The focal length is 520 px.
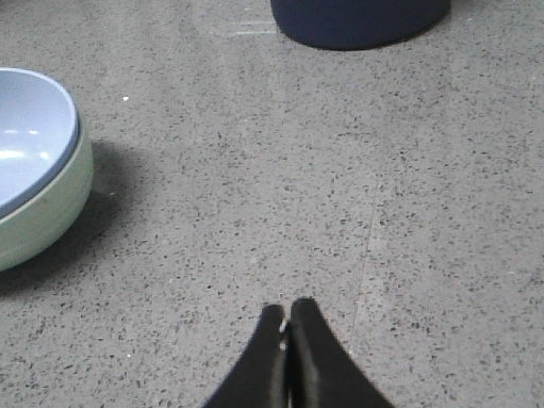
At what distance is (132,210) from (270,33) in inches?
8.39

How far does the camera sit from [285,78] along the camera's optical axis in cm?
40.5

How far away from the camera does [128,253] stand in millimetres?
311

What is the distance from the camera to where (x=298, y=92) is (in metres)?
0.390

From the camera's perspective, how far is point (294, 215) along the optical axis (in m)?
0.307

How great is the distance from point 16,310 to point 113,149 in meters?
0.133

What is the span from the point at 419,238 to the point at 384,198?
1.35 inches

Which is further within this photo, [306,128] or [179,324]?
[306,128]

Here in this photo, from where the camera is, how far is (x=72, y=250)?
0.320 meters

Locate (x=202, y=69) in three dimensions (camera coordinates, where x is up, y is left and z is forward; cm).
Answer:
(11.1, 5.7, 43.4)

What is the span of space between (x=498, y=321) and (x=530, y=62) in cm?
21.4

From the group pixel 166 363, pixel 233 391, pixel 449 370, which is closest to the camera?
pixel 233 391

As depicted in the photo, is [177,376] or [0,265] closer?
[177,376]

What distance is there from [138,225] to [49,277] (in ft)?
0.188

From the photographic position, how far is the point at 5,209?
0.880ft

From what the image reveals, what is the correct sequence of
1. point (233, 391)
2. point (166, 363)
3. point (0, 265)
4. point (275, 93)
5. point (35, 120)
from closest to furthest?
point (233, 391) → point (166, 363) → point (0, 265) → point (35, 120) → point (275, 93)

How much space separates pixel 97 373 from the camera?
0.261 meters

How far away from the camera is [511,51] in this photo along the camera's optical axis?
1.243 ft

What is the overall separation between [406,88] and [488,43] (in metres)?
0.080

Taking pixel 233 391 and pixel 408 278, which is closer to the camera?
pixel 233 391

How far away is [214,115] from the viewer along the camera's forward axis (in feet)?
1.275

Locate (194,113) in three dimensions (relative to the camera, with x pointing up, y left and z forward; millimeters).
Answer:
(68, 58, 394)

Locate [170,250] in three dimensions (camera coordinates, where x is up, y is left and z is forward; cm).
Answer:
(-2.7, 5.9, 30.6)
